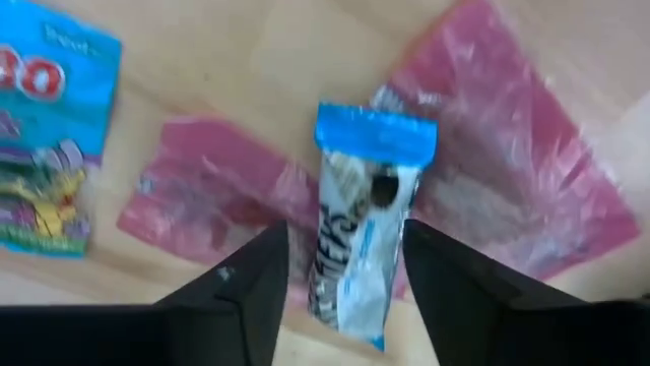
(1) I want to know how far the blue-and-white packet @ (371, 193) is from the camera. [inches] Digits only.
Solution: 3.6
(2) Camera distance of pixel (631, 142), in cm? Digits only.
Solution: 10.2
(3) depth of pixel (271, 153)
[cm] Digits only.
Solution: 10.9
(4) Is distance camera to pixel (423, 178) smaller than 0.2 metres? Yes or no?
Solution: yes
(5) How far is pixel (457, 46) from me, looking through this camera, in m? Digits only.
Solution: 0.088
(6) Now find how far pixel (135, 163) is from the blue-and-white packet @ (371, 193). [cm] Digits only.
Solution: 8.2
